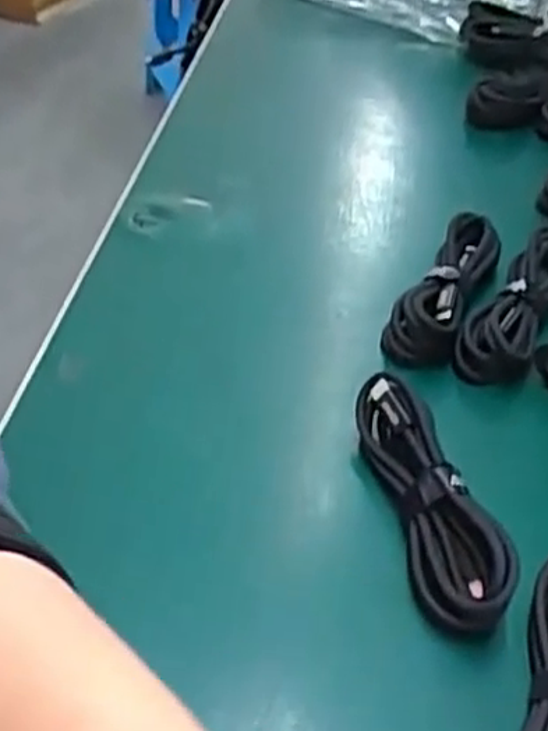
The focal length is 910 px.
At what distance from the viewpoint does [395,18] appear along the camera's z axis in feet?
2.447

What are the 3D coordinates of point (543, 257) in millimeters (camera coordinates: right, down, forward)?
(139, -54, 472)

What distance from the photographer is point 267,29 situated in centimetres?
72.5

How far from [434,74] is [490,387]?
0.359 metres

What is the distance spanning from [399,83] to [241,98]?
0.145m

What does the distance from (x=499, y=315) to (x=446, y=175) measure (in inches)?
8.49

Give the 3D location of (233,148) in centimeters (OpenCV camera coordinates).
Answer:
(-2.1, -12.0, 55.5)

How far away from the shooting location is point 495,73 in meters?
0.658

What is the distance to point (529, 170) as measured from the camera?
0.596 metres

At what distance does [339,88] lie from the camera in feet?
2.217

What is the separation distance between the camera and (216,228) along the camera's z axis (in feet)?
1.622

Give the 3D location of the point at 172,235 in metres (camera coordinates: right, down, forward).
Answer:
(-0.050, -0.063, 0.487)

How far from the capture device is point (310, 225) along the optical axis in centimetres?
50.1

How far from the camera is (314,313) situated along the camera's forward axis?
0.452 meters

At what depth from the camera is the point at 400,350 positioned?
0.420 m

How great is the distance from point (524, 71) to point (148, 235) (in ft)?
1.045
